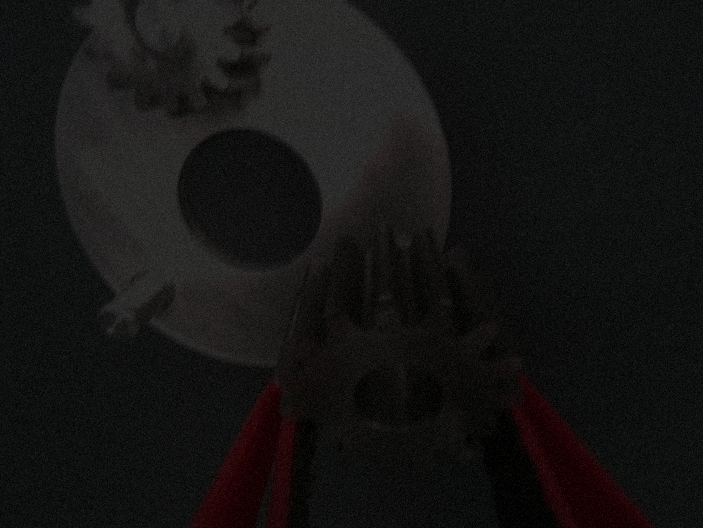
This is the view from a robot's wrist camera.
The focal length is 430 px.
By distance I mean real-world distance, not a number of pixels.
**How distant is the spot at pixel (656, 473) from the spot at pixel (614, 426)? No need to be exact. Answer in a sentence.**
The vector from the spot at pixel (614, 426) to the spot at pixel (656, 473) has a length of 4 cm.

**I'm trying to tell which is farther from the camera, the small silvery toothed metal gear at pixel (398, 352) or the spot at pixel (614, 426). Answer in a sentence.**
Of the small silvery toothed metal gear at pixel (398, 352) and the spot at pixel (614, 426), the more remote from the camera is the spot at pixel (614, 426).

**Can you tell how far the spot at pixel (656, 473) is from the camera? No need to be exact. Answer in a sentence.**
In camera coordinates, the spot at pixel (656, 473) has a depth of 19 cm.

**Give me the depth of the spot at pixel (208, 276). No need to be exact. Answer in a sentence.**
The distance between the camera and the spot at pixel (208, 276) comes out to 15 cm.

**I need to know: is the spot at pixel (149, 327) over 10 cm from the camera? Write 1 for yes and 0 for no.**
1

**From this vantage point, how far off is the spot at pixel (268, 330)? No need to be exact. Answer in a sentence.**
The estimated depth of the spot at pixel (268, 330) from the camera is 16 cm.

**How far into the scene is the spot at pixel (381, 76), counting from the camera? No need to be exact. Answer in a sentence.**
From the lens, the spot at pixel (381, 76) is about 12 cm away.

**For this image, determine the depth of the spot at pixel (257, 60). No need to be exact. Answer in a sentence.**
The depth of the spot at pixel (257, 60) is 12 cm.

